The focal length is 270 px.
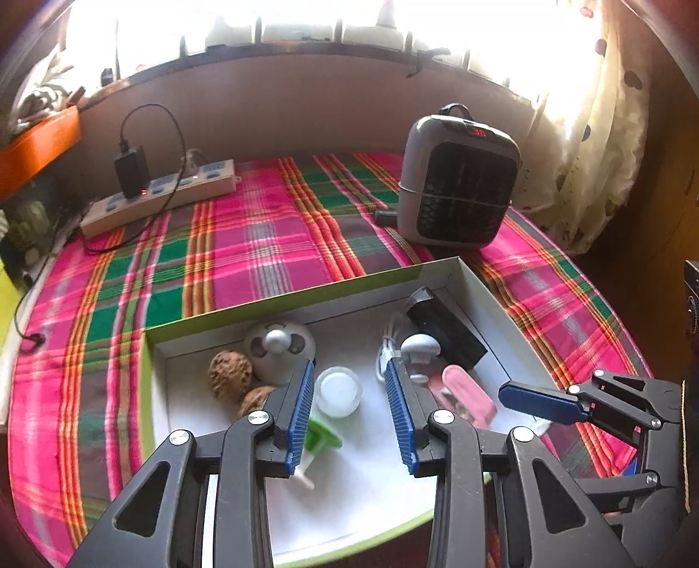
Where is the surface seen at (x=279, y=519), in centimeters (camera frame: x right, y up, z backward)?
(-3.7, -11.9, -10.4)

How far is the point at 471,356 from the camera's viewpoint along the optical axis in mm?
156

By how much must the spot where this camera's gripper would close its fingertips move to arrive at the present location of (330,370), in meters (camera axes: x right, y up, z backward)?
(-0.010, -0.007, -0.019)

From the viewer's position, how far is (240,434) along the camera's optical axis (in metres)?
0.068

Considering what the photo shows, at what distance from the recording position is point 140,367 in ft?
0.381

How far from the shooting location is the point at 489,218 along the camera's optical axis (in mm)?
233

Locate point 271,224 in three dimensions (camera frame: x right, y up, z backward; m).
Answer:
(-0.084, 0.078, -0.273)

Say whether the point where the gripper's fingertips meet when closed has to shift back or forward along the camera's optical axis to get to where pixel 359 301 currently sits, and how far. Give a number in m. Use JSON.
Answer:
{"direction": "forward", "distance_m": 0.064}

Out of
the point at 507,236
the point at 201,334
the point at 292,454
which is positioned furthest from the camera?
the point at 507,236

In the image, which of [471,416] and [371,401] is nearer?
[471,416]

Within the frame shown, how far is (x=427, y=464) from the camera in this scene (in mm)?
64

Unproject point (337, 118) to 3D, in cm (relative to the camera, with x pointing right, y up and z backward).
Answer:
(-2.1, 32.6, -41.2)

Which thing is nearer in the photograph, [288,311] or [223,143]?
[288,311]

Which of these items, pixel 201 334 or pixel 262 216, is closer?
pixel 201 334

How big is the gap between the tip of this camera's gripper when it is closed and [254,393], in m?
0.053

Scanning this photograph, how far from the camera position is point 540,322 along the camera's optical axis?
0.215m

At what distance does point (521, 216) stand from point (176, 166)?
0.608 metres

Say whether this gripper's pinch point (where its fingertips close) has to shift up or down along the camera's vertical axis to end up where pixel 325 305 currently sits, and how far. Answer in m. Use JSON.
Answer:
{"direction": "up", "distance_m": 0.029}

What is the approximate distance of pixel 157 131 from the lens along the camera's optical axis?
313mm

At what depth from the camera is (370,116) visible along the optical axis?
42.3 centimetres

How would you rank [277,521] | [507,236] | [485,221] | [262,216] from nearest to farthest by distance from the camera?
[277,521]
[485,221]
[262,216]
[507,236]

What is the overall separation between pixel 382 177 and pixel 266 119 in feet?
0.755

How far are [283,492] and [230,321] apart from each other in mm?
108

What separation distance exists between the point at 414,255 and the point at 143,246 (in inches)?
11.78

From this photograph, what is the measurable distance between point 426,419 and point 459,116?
275 millimetres

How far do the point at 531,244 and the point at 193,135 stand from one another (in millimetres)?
568

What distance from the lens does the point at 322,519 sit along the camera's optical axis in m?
0.107
